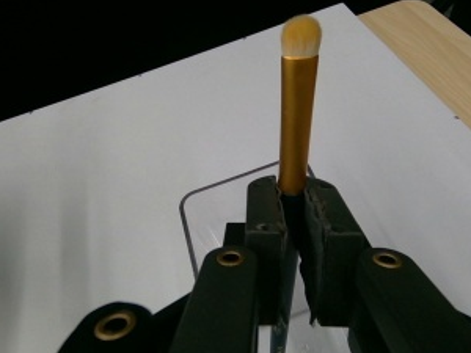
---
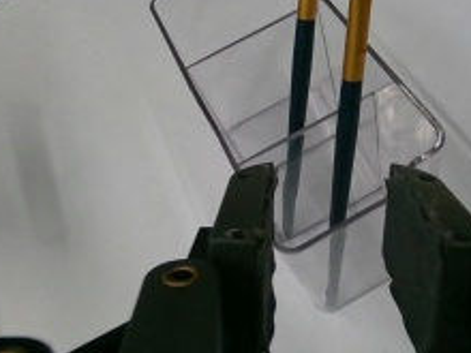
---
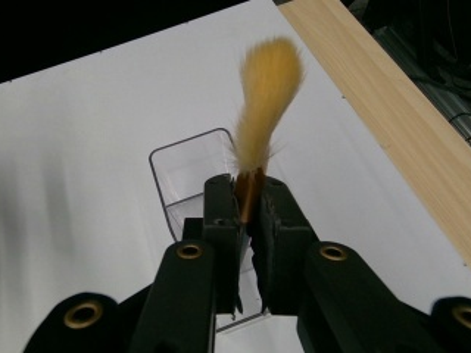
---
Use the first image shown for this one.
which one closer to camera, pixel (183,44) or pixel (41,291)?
Pixel (41,291)

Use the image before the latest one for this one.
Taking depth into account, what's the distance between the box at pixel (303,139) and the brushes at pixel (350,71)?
0.031 m

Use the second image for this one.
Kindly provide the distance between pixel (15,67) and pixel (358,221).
0.328 m

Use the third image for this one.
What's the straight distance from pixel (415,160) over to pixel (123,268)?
0.334 m

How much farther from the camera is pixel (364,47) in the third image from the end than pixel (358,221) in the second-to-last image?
0.203 m

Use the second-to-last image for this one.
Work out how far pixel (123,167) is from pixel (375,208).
0.195 m

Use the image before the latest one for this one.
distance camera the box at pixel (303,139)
0.172 m

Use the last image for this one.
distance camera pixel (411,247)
0.303 m

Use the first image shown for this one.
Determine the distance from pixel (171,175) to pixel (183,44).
0.344 m

